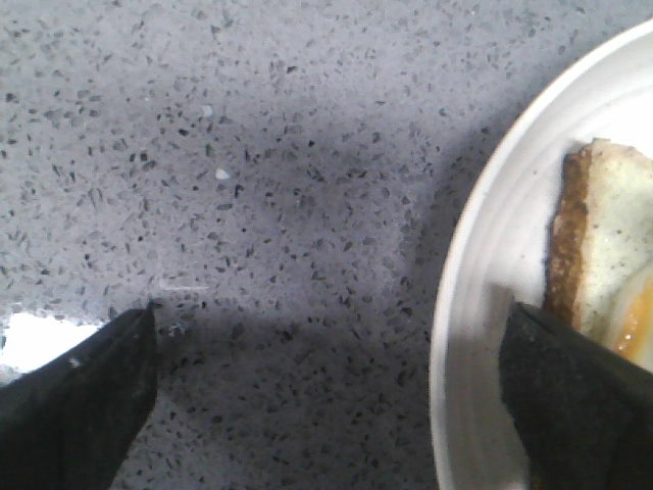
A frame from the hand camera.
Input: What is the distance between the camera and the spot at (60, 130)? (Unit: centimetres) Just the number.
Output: 12.7
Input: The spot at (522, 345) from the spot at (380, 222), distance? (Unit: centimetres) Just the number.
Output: 5.0
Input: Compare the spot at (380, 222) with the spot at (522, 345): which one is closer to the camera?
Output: spot at (522, 345)
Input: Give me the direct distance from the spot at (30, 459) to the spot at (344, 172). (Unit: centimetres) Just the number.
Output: 9.4
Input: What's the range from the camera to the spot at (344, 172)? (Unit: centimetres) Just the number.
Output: 13.7
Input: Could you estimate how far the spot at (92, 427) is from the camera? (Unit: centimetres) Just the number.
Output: 8.3
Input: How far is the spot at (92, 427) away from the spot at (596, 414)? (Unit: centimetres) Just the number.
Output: 8.1
